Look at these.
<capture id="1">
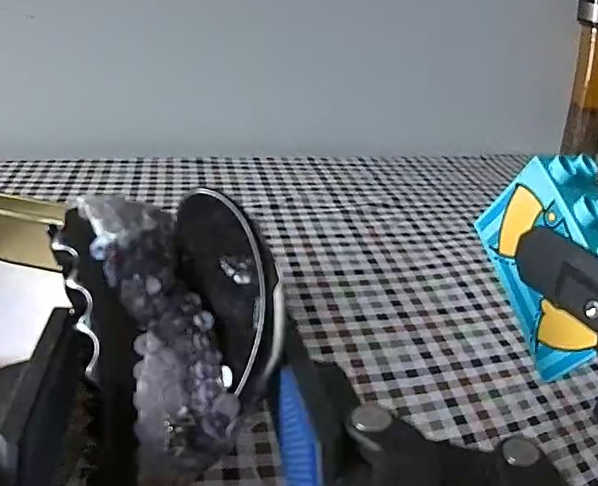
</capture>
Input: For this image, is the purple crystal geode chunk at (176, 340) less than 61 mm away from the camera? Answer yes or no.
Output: No
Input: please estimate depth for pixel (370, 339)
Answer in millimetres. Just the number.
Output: 276
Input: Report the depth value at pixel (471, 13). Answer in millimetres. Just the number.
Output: 498
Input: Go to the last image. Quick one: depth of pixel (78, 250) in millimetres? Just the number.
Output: 105
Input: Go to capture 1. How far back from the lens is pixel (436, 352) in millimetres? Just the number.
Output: 271
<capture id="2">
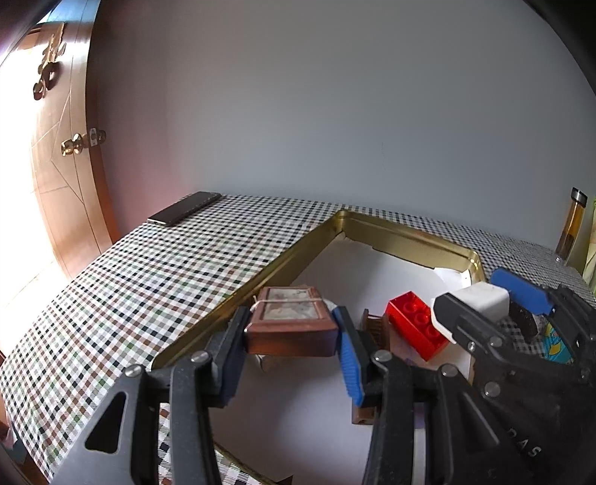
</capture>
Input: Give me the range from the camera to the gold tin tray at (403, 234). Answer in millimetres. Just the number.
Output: 267
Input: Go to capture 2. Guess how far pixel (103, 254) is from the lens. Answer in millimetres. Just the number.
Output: 272
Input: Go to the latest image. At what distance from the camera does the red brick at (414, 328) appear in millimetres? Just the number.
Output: 155
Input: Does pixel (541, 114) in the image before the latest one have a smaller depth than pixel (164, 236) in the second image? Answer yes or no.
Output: No
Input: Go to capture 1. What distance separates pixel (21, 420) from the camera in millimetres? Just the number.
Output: 72
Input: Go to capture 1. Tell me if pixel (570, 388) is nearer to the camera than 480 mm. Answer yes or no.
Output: Yes
